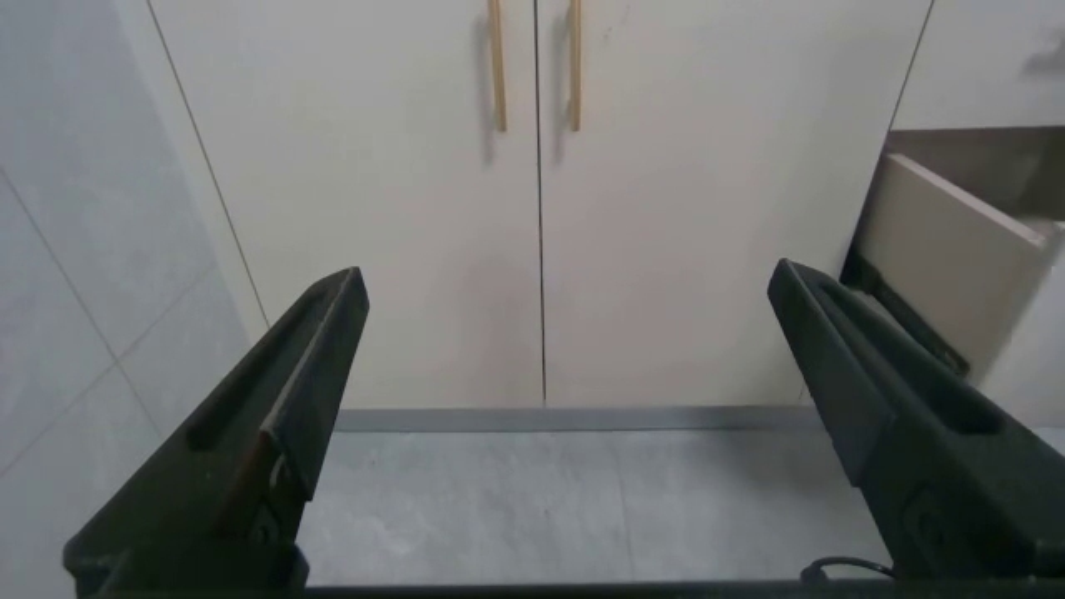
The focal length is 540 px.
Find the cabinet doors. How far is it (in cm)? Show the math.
Pixel: (533, 183)
Edge pixels: (224, 206), (537, 199)
Span in the image = √((537 - 224)² + (206 - 199)²) = 313 px
Actual span ≈ 39.3 cm
Distance from the camera = focal length × actual span / span in the image = 540 × 39.3 / 313 = 67.8 cm
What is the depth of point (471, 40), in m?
0.57
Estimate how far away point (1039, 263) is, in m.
0.47
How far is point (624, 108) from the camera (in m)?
0.62
